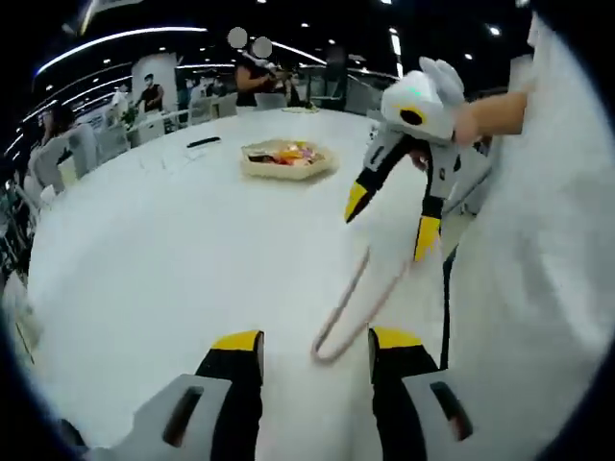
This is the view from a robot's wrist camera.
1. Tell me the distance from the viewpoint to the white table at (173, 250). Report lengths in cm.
20.6 centimetres
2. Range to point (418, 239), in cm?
19.0 centimetres
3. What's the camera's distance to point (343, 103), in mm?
1916 millimetres
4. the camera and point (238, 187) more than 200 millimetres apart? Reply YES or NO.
YES
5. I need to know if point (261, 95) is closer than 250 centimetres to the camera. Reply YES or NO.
YES
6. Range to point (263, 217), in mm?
272 millimetres
